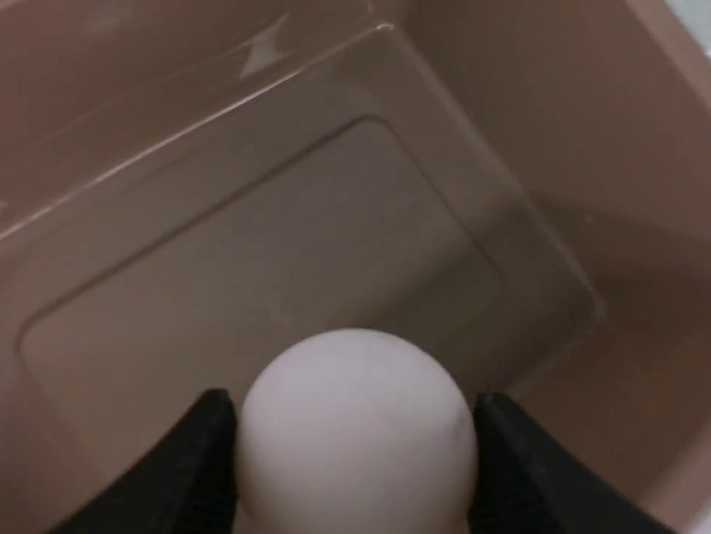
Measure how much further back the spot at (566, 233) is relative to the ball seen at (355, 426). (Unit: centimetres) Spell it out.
twenty-two centimetres
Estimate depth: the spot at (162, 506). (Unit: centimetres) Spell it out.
eight centimetres
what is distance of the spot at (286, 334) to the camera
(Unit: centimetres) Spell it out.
twenty-seven centimetres
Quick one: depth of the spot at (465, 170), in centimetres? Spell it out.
thirty-two centimetres
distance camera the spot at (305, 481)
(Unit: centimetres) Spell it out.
ten centimetres
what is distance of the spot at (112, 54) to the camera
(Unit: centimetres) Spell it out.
twenty-four centimetres
